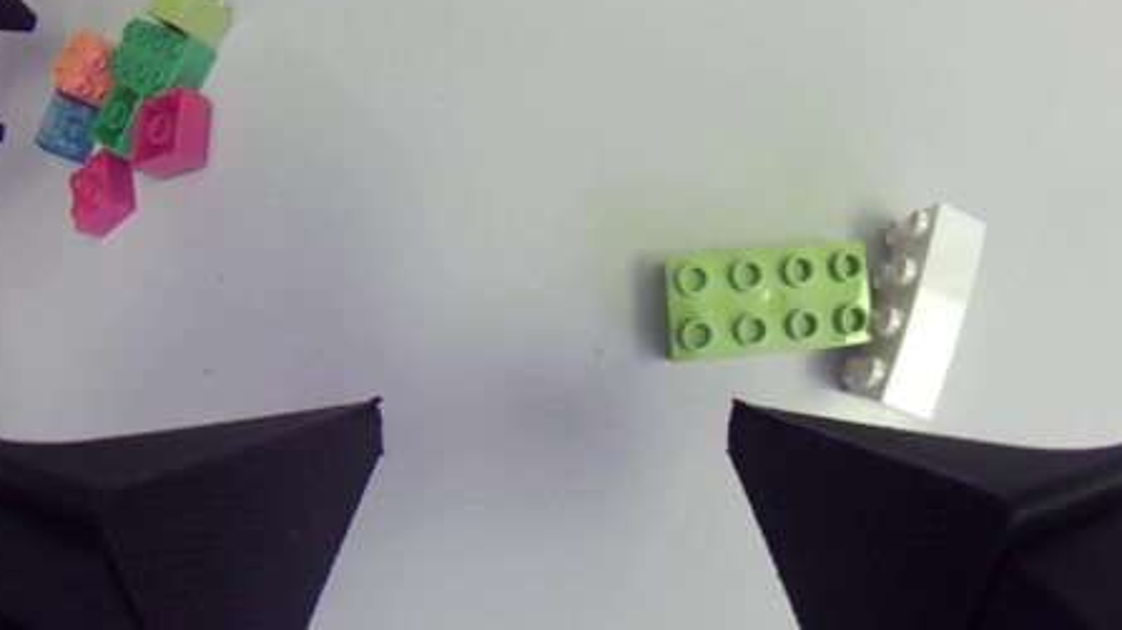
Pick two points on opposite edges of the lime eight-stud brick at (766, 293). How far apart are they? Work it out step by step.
True span ~ 2.9 cm
Endpoints: (763, 250), (771, 350)
Span in pixels = sqrt((771 - 763)**2 + (350 - 250)**2) = 100 px
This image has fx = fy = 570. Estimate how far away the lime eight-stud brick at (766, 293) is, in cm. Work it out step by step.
Distance from the camera = focal length * true span / span in pixels = 570 * 2.9 / 100 = 16.5 cm
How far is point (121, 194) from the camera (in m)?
0.20
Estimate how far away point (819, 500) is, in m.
0.08
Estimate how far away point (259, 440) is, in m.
0.07
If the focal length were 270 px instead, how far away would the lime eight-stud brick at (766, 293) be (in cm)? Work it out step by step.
Distance from the camera = focal length * true span / span in pixels = 270 * 2.9 / 100 = 7.8 cm
